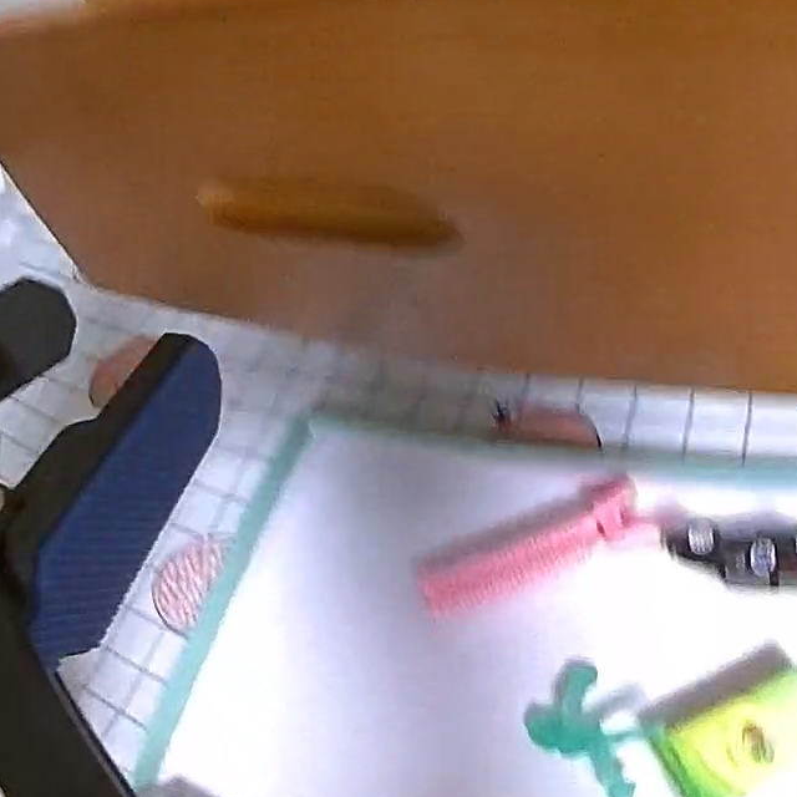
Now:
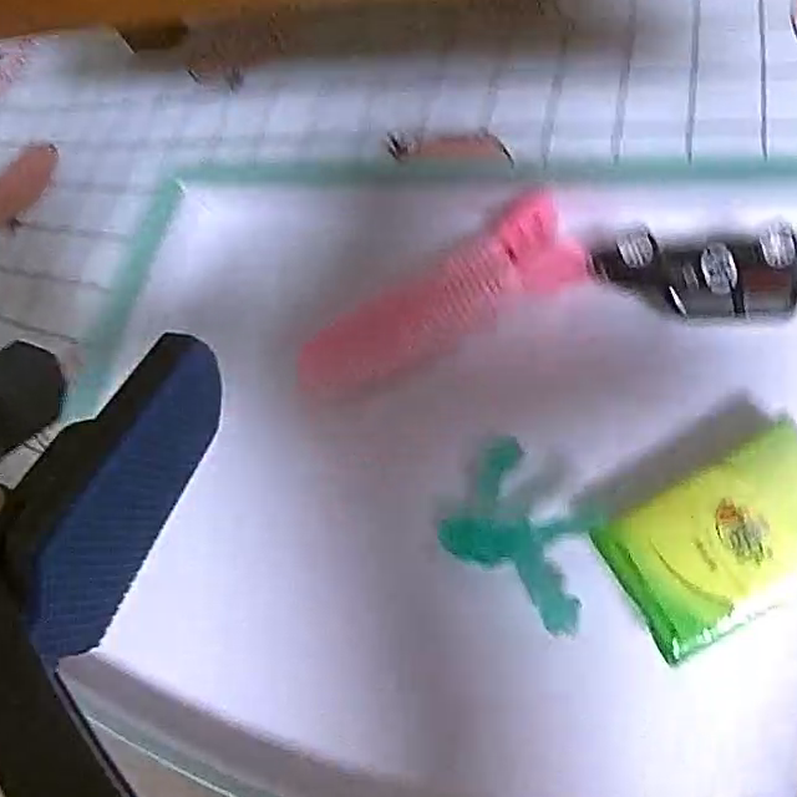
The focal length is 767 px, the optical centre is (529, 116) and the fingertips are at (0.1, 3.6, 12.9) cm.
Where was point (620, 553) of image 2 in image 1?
[671, 753]
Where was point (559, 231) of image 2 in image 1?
[639, 511]
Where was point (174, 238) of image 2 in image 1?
[303, 466]
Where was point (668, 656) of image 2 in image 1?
out of view
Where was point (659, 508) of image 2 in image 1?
[701, 724]
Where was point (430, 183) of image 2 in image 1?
[531, 453]
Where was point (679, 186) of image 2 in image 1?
[735, 478]
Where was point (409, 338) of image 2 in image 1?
[511, 578]
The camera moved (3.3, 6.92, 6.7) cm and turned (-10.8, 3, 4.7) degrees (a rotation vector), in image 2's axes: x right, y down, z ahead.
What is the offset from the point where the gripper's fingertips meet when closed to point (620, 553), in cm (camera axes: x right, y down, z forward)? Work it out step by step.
In image 1: (671, 753)
Lens distortion: too large to triangulate
Depth ≈ 18.4 cm
Right of the camera ≈ 2.5 cm
Down from the camera ≈ 11.9 cm
From the fingertips = (right, down, depth) - fingertips = (2.5, 11.9, 18.4) - (0.1, 3.6, 12.9) = (2.4, 8.3, 5.5) cm
Is that point where the fingertips would close? no
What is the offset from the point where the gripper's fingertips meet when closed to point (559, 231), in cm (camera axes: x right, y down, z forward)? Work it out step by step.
In image 1: (639, 511)
Lens distortion: too large to triangulate
Depth ≈ 27.6 cm
Right of the camera = (x - centre x) × depth / focal length = (559 - 529) × 27.6 / 767 = 1.1 cm
Down from the camera = (y - centre y) × depth / focal length = (231 - 116) × 27.6 / 767 = 4.1 cm
From the fingertips = (right, down, depth) - fingertips = (1.1, 4.1, 27.6) - (0.1, 3.6, 12.9) = (1.0, 0.5, 14.7) cm
Is that point where the fingertips would close? no
